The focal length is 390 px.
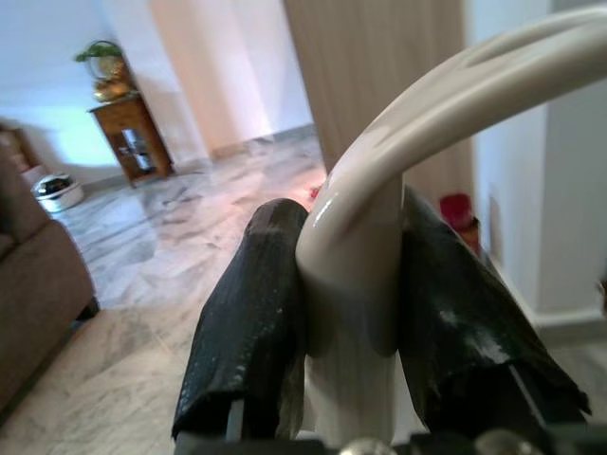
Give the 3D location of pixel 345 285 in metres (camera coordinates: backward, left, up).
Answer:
(-0.066, -0.007, -0.011)

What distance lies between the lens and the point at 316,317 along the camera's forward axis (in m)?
0.07

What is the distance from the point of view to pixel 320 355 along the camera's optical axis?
0.258ft

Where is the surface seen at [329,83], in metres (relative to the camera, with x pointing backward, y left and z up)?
(-1.024, -0.070, 0.371)

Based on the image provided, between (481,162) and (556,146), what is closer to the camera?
(556,146)

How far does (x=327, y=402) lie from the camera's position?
0.280 feet

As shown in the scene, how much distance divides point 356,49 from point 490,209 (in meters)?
0.54

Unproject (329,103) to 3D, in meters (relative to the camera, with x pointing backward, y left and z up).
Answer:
(-1.052, -0.071, 0.326)

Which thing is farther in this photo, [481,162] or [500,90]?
[481,162]

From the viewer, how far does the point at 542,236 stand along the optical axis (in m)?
0.81

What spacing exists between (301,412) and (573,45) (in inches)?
2.97

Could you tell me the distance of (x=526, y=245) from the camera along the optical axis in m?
0.85

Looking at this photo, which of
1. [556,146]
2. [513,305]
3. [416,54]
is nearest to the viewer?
[513,305]

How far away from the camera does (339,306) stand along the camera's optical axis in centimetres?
6.9

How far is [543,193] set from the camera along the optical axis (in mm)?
772

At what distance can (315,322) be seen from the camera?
0.240 ft

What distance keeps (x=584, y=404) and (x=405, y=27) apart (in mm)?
1038

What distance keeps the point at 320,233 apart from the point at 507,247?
1.02 m

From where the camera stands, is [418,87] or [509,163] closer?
[418,87]

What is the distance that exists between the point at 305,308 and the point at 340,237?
0.02 m

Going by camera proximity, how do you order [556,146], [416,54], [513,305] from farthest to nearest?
[416,54] → [556,146] → [513,305]

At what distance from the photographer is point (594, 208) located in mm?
774

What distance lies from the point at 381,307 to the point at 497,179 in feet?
3.25
